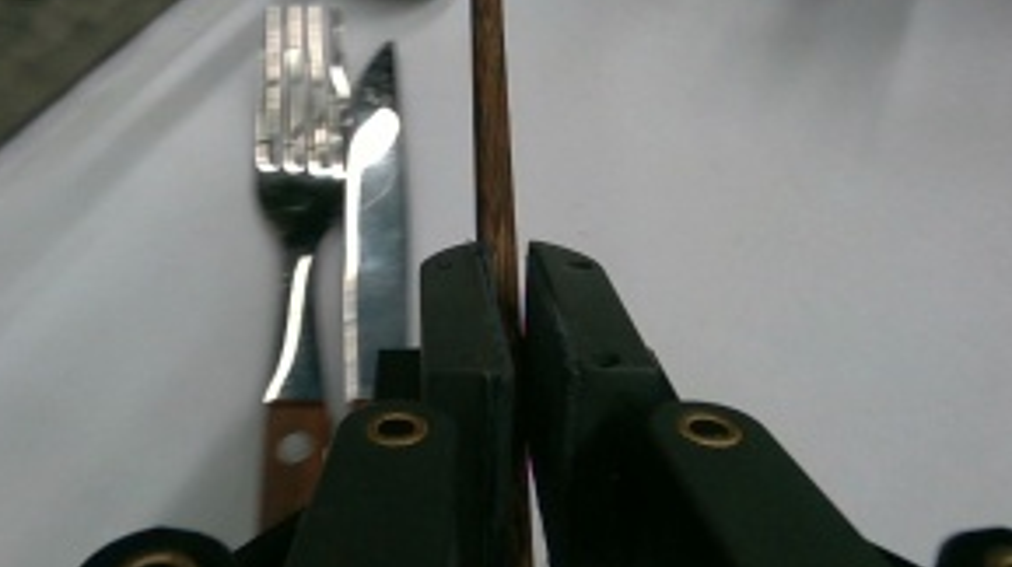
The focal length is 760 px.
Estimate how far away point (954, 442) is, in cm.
17.9
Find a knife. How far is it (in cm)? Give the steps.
Position in the image: (372, 306)
Endpoints: (344, 222), (404, 222)
Size in the image = 404 − 344 = 60 px
True size ≈ 1.4 cm
Depth = focal length × true size / size in the image = 760 × 1.4 / 60 = 17.7 cm
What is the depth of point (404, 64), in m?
0.221
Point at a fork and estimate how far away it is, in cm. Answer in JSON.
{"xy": [306, 85], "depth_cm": 20.5}
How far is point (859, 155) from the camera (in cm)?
22.4
